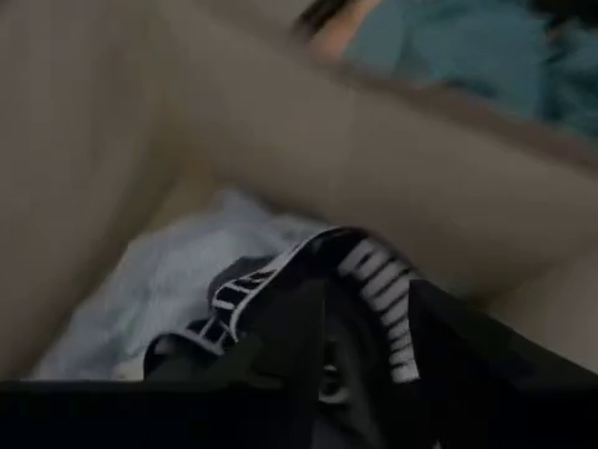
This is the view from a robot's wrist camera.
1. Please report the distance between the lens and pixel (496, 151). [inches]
6 inches.
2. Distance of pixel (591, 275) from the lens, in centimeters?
18 centimeters.
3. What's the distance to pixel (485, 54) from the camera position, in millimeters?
333 millimeters.
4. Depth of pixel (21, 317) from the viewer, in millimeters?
246 millimeters.
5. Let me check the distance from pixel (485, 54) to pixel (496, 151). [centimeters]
23 centimeters.
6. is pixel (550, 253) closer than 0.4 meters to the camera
Yes.
